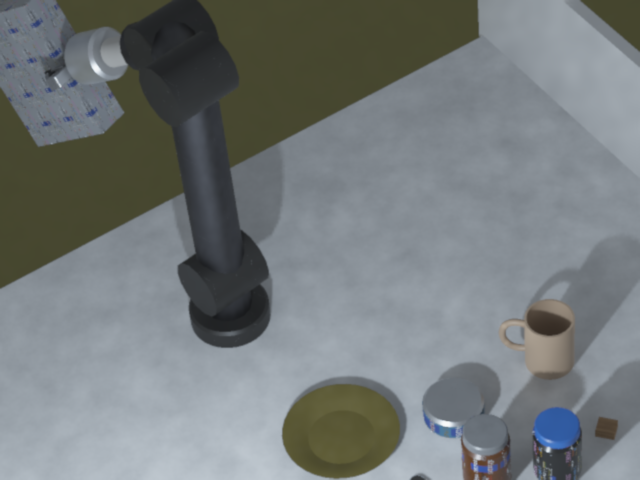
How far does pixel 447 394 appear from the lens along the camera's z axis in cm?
315.0

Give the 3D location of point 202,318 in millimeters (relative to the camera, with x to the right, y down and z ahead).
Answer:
(-168, 112, 3276)

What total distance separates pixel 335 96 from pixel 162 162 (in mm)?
367

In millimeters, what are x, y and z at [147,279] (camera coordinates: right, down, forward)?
(-254, 58, 3381)

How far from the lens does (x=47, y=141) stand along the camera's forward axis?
338.3cm

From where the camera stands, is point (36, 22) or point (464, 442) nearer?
point (464, 442)

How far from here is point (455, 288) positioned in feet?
10.900

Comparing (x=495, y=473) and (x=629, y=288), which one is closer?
(x=495, y=473)

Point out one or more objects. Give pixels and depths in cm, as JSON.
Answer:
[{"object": "can", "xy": [451, 406], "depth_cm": 313.5}, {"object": "jar", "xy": [557, 445], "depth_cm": 300.4}]

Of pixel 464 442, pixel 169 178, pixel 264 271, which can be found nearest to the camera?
pixel 464 442

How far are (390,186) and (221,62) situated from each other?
0.597 meters

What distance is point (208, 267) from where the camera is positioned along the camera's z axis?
318.9 cm

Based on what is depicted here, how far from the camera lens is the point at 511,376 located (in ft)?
10.520

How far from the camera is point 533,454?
305.8cm

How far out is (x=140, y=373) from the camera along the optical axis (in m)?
3.262

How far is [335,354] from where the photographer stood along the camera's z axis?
128.25 inches

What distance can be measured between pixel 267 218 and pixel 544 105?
1.561ft

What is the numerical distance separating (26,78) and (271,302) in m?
0.481
